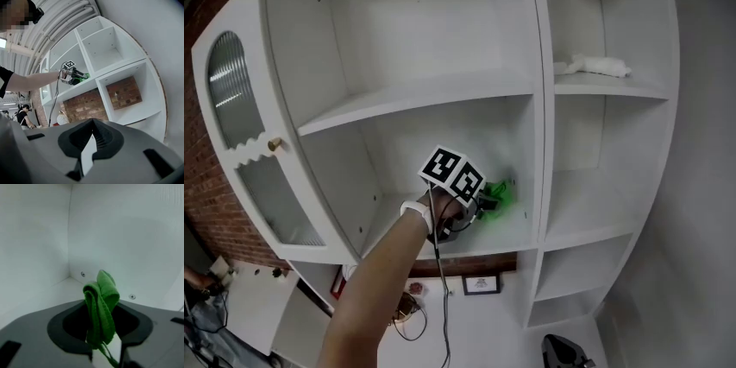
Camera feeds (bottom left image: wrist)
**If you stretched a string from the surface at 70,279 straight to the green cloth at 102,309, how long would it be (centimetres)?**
roughly 16.4 cm

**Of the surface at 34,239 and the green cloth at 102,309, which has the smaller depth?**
the green cloth at 102,309

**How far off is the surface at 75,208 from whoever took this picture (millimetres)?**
roughly 114 mm

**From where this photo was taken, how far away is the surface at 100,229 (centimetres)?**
roughly 11.1 cm

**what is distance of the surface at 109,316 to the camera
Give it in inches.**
roughly 2.9 in

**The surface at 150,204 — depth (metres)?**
roughly 0.050 m

